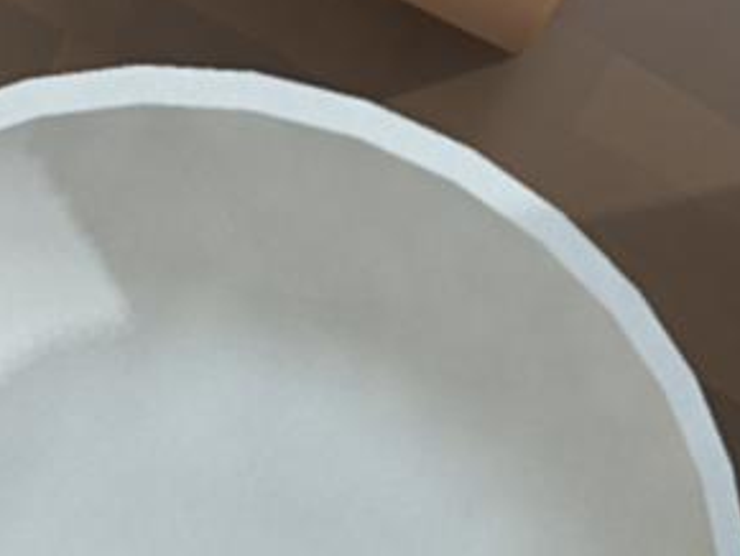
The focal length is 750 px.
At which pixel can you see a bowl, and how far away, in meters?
(207,544), 0.109 meters

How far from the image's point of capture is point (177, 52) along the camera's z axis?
10.6 centimetres

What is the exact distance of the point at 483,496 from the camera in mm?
105

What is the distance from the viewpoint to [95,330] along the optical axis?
0.104 meters

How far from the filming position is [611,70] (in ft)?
0.337

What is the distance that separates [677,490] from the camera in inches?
3.06

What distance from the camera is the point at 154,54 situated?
0.350 feet
